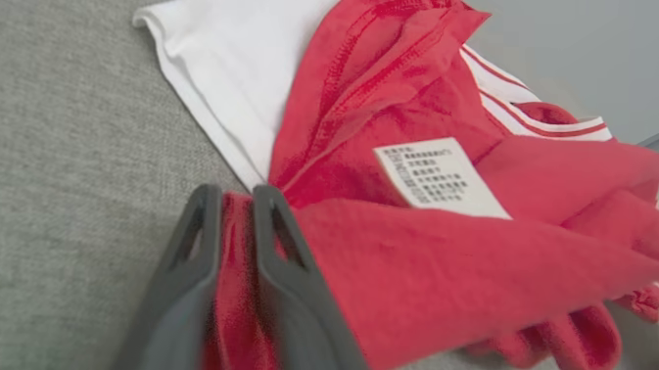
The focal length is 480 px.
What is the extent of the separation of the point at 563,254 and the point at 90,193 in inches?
4.44

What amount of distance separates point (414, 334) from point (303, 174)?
2.13 inches

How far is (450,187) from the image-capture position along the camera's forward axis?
131 millimetres

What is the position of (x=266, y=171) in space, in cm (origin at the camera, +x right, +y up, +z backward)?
(-1.9, 0.4, -14.3)

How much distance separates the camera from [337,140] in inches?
5.80

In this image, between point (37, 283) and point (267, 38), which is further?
point (267, 38)

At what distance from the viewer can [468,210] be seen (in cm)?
12.6

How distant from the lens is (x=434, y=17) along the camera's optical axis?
220mm

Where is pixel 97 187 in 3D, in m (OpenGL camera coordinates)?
(-0.055, -0.001, -0.107)

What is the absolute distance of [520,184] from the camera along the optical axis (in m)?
0.15

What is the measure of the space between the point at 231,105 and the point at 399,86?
2.61 inches

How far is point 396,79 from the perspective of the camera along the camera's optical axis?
18.1 cm

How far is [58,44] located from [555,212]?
148mm

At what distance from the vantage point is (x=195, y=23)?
0.15 meters

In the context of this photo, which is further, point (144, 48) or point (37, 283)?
point (144, 48)

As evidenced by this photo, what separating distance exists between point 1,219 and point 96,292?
0.03 metres

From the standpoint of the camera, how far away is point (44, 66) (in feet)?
0.36

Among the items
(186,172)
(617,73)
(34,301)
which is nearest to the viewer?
(34,301)

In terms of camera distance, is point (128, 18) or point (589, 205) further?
point (589, 205)

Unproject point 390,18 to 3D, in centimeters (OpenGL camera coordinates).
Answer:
(2.7, 7.6, -22.1)

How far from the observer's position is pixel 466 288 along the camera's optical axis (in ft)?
0.36

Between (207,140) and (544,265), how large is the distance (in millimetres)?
92

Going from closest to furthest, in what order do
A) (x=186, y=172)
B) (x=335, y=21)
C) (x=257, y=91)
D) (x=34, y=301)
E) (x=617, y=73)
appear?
1. (x=34, y=301)
2. (x=186, y=172)
3. (x=257, y=91)
4. (x=335, y=21)
5. (x=617, y=73)
